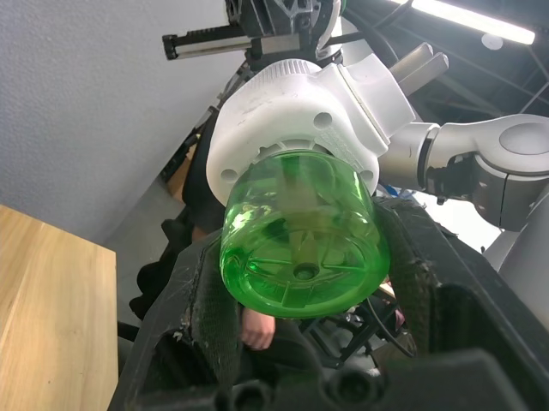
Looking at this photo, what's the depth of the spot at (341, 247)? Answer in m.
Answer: 0.087
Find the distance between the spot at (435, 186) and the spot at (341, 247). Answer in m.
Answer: 0.257
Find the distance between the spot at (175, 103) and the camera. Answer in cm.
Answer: 78.2
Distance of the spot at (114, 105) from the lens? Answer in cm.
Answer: 66.6
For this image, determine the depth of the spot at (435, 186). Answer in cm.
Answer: 30.7
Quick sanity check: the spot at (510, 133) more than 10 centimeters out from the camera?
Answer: yes
